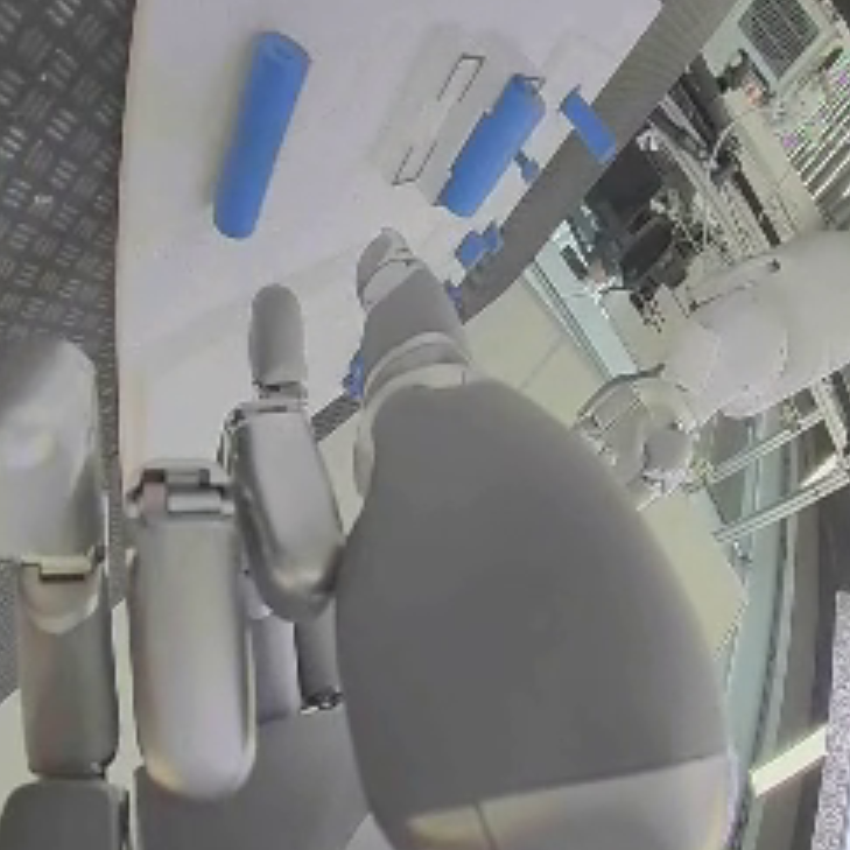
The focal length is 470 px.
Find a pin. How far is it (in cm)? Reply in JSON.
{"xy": [264, 131], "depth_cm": 10.9}
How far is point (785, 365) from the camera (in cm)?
30.7
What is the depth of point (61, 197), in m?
0.096
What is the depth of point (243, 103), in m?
0.107
